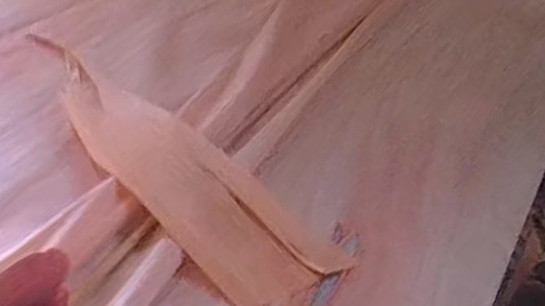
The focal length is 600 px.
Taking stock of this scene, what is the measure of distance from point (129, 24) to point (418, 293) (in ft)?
4.390

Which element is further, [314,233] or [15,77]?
[15,77]

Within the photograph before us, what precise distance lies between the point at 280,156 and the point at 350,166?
16.5cm

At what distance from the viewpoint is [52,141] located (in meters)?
1.123

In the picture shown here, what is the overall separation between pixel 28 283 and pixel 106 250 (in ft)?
2.245

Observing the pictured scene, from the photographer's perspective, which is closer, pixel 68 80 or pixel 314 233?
pixel 314 233

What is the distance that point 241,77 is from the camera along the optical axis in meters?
1.354

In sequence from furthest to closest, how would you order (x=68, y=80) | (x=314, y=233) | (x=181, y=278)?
(x=68, y=80)
(x=314, y=233)
(x=181, y=278)

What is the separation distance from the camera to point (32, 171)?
106.5cm

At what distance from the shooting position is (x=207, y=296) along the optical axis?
0.868 m

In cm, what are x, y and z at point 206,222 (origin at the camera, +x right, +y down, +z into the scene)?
(-10.6, 11.2, 97.7)

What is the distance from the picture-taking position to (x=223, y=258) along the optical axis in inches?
36.59

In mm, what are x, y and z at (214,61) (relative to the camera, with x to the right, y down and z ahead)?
(-139, -222, 1469)

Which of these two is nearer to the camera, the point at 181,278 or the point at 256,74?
the point at 181,278

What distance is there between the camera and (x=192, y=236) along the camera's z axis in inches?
37.64

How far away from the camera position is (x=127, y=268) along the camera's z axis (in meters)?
0.935

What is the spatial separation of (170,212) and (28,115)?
16.04 inches

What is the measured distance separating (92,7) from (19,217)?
4.162 feet

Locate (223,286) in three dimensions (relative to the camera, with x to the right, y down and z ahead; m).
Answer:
(-0.072, 0.196, 0.892)

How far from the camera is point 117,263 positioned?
3.057 ft

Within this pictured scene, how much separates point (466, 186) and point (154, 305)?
724 millimetres

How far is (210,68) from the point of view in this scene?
146.0cm

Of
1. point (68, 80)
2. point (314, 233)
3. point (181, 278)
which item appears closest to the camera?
point (181, 278)
